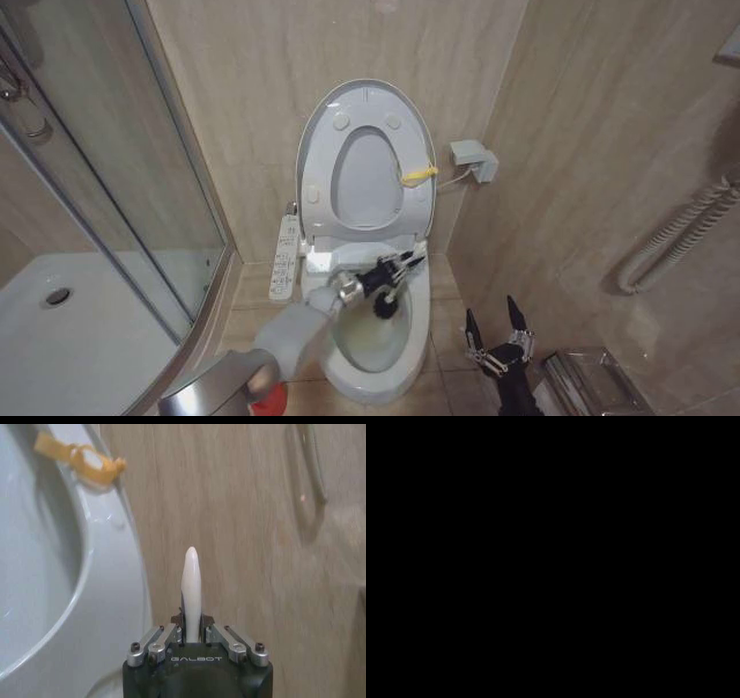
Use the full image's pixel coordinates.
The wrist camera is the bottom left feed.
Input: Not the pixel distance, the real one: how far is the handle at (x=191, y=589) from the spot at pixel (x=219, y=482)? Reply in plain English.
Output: I get 357 mm.
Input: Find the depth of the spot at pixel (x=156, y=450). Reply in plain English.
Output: Somewhere near 543 mm.
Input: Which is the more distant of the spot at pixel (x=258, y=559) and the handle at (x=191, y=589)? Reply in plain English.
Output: The farther one is the spot at pixel (x=258, y=559).
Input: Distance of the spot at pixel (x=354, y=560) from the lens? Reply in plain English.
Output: Roughly 367 mm from the viewpoint.
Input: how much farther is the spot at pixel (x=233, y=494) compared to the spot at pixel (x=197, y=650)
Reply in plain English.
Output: 325 mm farther.
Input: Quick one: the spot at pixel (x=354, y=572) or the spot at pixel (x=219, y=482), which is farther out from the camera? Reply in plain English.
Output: I'd go with the spot at pixel (x=219, y=482).
